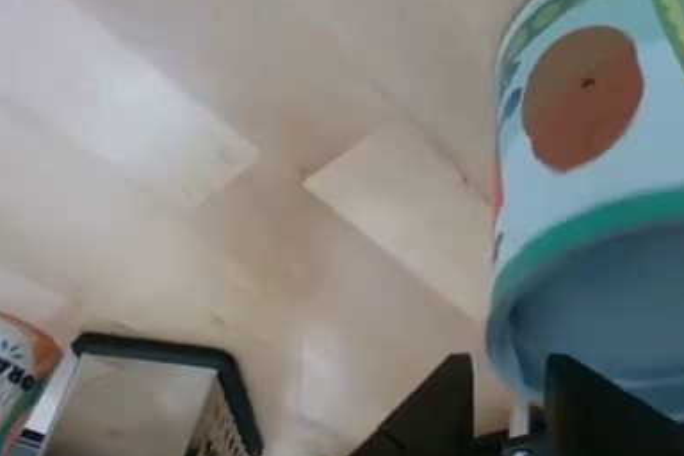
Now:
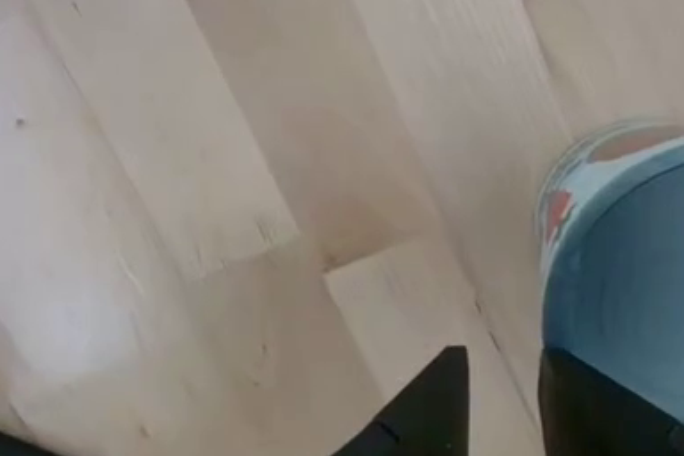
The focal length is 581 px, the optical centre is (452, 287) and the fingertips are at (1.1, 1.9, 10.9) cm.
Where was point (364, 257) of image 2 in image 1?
[333, 160]
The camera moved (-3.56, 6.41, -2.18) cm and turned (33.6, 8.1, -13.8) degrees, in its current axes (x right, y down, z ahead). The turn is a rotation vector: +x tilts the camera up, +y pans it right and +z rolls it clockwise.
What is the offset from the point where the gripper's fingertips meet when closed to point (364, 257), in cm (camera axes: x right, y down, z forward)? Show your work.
Same point in image 1: (333, 160)
Lens distortion: small
Corrected for the turn = (333, 160) rotated by (-33.6, -8.1, 13.8) degrees = (230, 473)
Disparity in y = 473 − 257 = 216 px
Pixels from centre = 473 − 287 = 186 px
Depth = (focal length × move down − pixels from centre × move ahead) ÷ disparity = (581 × 6.41 − 186 × (-2.18)) ÷ 216 = (3724.21 − (-405.48)) ÷ 216 = 4129.69 ÷ 216 = 19.1 cm
Right of the camera = (x − centre x) × depth ÷ focal length = (364 − 452) × 19.1 ÷ 581 = -2.9 cm
Down from the camera = (y − centre y) × depth ÷ focal length = (257 − 287) × 19.1 ÷ 581 = -1.0 cm
From the fingertips = (right, down, depth) − fingertips = (-2.9, -1.0, 19.1) − (1.1, 1.9, 10.9) = (-4.0, -2.9, 8.2) cm
Between the fingers? no
